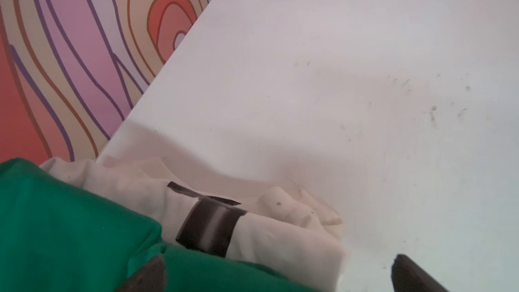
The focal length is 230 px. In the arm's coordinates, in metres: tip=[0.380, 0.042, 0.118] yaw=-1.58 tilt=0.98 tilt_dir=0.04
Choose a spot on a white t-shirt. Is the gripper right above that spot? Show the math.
White t-shirt: pixel (278, 240)
Going straight down, the gripper lands at: (280, 275)
Error right in the picture ≈ -0.001 m
Error up in the picture ≈ 0.017 m
Picture right, in the arm's axes = (cos(yaw), sin(yaw)) = (cos(-1.58), sin(-1.58)) = (-0.009, -1.000)
Picture up, in the arm's axes = (-sin(yaw), cos(yaw)) = (1.000, -0.009)
Move = error right * picture right + error up * picture up = -0.001 * (-0.009, -1.000) + 0.017 * (1.000, -0.009) = (0.017, 0.001) m
Target = tip + move = (0.380, 0.042) + (0.017, 0.001) = (0.397, 0.043) m
Distance to move = sqrt(0.017^2 + 0.001^2) = 0.017 m
Lined up (within 0.02 m)? 0.017 < 0.02, so yes
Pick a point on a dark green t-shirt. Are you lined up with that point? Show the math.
Dark green t-shirt: pixel (35, 258)
Going straight down, the gripper lands at: (280, 275)
Error right in the picture ≈ -0.125 m
Error up in the picture ≈ 0.008 m
Picture right, in the arm's axes = (cos(yaw), sin(yaw)) = (cos(-1.58), sin(-1.58)) = (-0.009, -1.000)
Picture up, in the arm's axes = (-sin(yaw), cos(yaw)) = (1.000, -0.009)
Move = error right * picture right + error up * picture up = -0.125 * (-0.009, -1.000) + 0.008 * (1.000, -0.009) = (0.009, 0.125) m
Target = tip + move = (0.380, 0.042) + (0.009, 0.125) = (0.389, 0.167) m
Distance to move = sqrt(0.009^2 + 0.125^2) = 0.125 m
Lined up (within 0.02 m)? 0.125 >= 0.02, so no
